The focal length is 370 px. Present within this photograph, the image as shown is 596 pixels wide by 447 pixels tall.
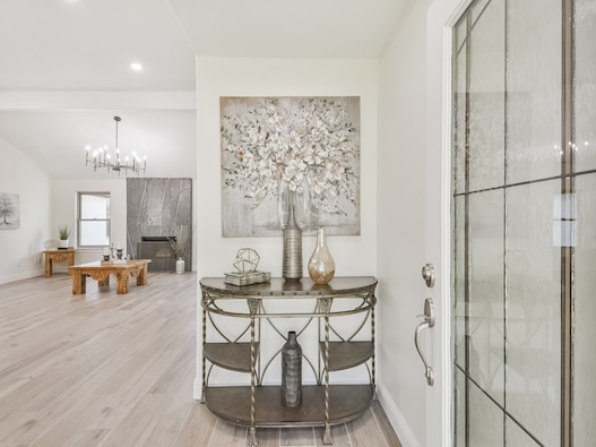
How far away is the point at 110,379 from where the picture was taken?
8.87ft

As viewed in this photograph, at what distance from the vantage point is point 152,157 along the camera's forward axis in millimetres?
7678

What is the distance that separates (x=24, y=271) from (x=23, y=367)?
567 cm

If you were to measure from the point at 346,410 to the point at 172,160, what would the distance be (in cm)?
687

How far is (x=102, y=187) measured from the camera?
8672 millimetres

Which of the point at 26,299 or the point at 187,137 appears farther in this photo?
the point at 187,137

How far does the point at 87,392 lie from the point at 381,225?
2.30 meters

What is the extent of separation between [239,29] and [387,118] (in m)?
1.01

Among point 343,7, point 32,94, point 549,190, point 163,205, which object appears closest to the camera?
point 549,190

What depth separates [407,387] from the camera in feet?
6.27

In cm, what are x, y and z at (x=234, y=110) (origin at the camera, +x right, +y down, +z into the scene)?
(-43, -76, 245)

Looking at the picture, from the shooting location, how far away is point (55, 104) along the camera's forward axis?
4948 mm

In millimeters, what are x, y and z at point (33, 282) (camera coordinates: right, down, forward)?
(-5101, 1133, 6974)

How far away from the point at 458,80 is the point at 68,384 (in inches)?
120

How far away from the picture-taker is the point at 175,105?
511 cm

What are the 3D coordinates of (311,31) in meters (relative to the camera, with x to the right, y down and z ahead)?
(0.08, -1.11, 2.13)

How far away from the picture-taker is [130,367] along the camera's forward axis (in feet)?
9.64

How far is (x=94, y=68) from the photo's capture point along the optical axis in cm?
423

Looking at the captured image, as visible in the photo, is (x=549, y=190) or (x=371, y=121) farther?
(x=371, y=121)

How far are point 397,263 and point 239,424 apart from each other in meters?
1.25

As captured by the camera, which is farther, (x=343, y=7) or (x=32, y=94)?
(x=32, y=94)

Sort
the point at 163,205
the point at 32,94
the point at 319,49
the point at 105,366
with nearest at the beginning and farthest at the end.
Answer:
1. the point at 319,49
2. the point at 105,366
3. the point at 32,94
4. the point at 163,205

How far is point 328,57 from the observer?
8.06 feet
